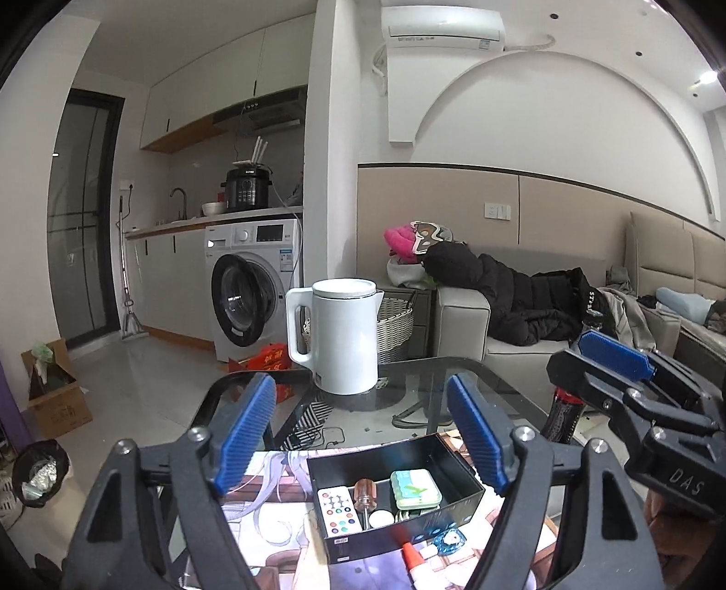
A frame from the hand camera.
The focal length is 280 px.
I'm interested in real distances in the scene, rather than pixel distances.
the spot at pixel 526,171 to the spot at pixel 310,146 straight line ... 133.4cm
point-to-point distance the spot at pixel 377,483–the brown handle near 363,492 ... 4.3cm
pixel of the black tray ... 460,460
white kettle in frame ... true
